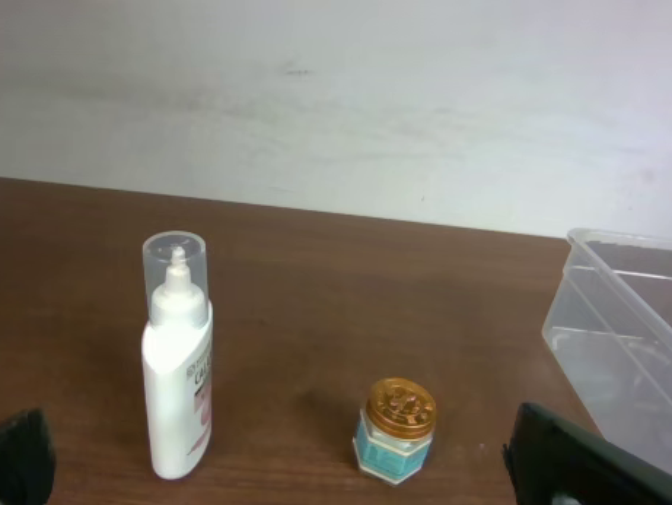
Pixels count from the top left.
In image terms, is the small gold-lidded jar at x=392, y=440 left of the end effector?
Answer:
No
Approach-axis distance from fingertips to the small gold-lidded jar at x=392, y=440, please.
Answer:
Roughly 4.8 inches
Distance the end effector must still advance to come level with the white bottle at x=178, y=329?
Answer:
Roughly 4.7 inches
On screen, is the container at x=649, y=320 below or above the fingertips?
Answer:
Above
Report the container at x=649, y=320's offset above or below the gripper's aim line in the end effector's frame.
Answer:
3.5 inches down
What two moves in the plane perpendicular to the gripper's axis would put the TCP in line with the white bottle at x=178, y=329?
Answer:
2.0 inches left and 2.2 inches down
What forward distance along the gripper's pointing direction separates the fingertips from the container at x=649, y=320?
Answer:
Roughly 7.1 inches
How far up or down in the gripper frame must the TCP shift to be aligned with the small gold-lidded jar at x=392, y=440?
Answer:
5.2 inches down
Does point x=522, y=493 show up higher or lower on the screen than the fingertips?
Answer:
Lower
